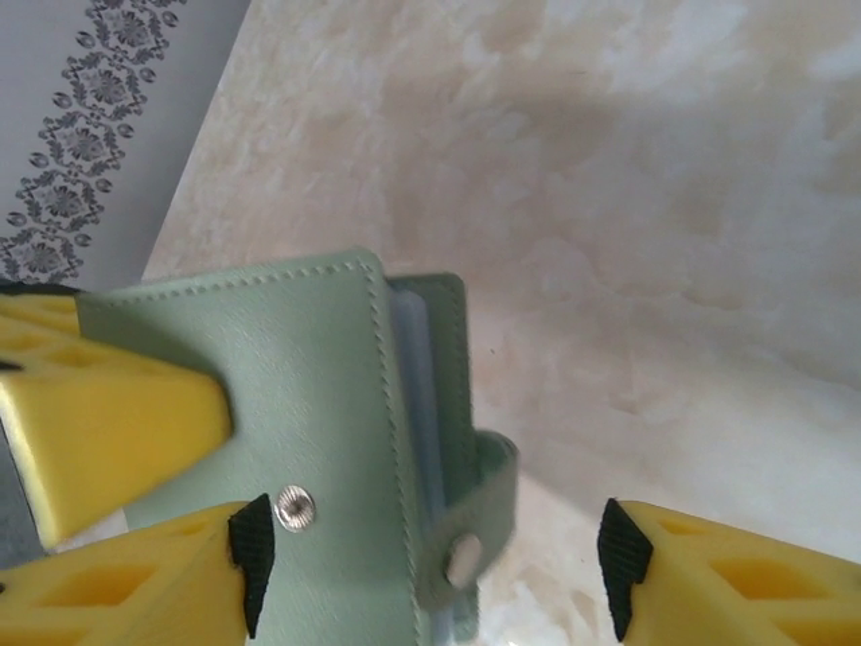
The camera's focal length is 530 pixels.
How far left or right should I steer the arm to line up with the tab clasp located at (464, 556)?
right 0.6 centimetres

